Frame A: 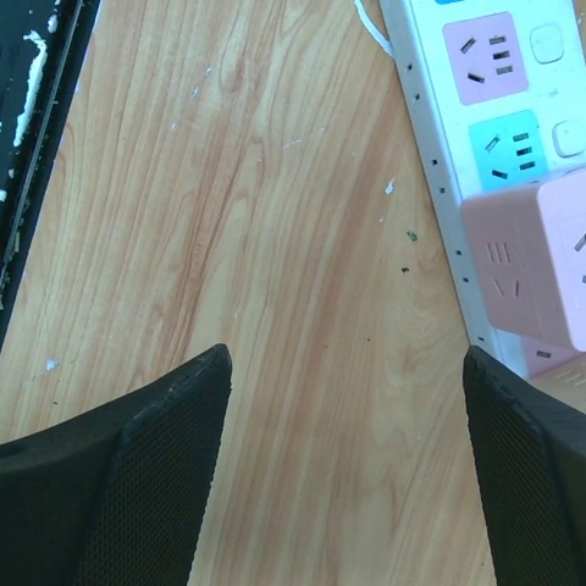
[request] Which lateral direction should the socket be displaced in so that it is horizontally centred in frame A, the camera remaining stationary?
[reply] left
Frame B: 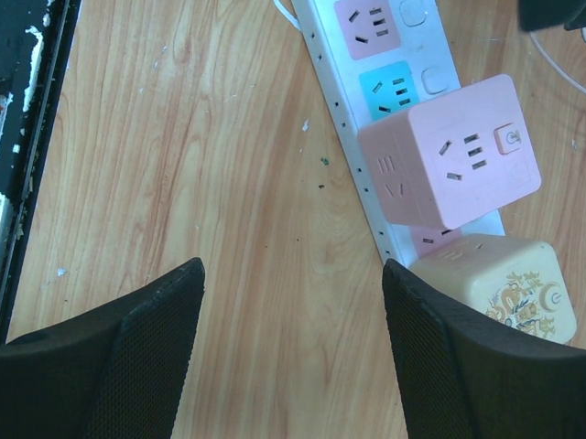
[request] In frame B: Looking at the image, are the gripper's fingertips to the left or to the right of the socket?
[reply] left
